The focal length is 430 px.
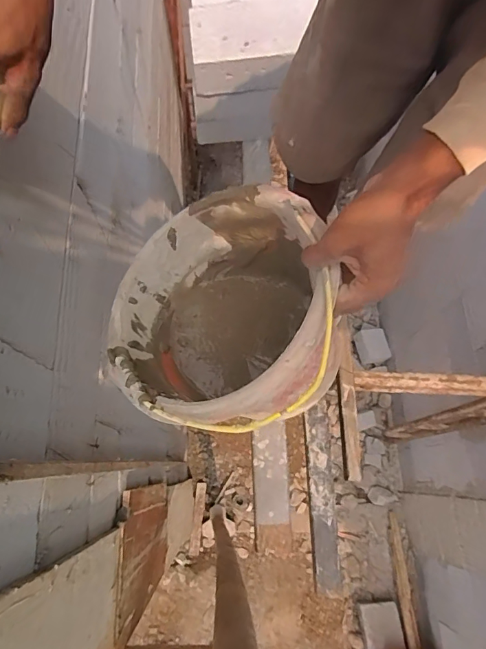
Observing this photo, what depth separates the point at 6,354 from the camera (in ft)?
1.43

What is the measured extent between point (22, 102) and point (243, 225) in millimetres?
278

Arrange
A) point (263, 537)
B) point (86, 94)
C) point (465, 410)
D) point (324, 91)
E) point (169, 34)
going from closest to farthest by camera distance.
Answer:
point (324, 91), point (86, 94), point (263, 537), point (465, 410), point (169, 34)

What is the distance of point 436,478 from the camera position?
2394 mm

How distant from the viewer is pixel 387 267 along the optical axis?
14.49 inches

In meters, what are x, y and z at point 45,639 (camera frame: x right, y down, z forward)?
(-0.232, 0.367, 0.469)

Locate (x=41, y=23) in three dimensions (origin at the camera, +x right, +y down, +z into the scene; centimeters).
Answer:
(-17.0, -25.2, 35.4)

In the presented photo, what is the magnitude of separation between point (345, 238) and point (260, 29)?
1.13m

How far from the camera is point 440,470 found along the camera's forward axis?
2.29 m

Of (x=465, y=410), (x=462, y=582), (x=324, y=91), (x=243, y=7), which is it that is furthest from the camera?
(x=462, y=582)

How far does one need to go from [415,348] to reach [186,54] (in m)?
2.12

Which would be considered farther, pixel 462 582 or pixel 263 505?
pixel 462 582

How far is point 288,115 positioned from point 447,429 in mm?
1877

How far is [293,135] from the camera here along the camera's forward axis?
0.75 meters

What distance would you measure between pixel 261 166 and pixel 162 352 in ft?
3.41

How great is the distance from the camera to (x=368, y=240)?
0.36 meters

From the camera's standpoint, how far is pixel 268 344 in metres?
0.59

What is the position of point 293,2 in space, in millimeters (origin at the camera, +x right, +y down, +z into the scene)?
(142, -934, 1291)

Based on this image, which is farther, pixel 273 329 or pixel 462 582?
pixel 462 582

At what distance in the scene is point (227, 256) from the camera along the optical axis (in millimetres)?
600

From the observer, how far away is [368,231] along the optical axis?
358mm

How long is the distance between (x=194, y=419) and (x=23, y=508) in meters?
0.24

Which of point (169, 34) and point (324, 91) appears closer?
point (324, 91)
